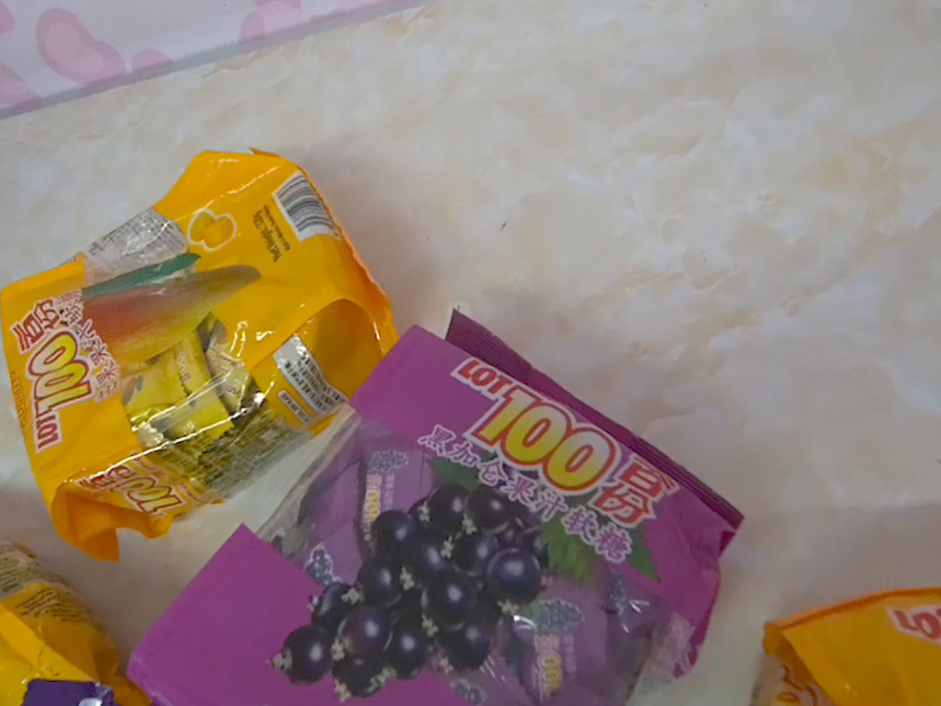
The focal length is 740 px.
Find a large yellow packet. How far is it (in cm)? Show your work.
Pixel: (207, 332)
Endpoints: (28, 452), (344, 235)
Apparent size = √((344 − 28)² + (452 − 235)²) = 383 px
Real size ≈ 15.2 cm
Depth = focal length × real size ÷ apparent size = 740 × 15.2 ÷ 383 = 29.4 cm
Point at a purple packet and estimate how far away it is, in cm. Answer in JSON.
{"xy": [412, 657], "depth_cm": 20.5}
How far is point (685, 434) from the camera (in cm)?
28.7
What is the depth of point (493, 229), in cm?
36.1
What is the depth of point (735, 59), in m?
0.364
